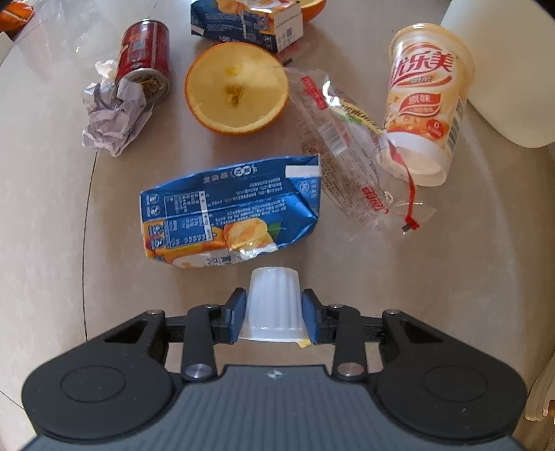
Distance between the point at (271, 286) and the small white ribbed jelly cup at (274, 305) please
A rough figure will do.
Looks like 1 cm.

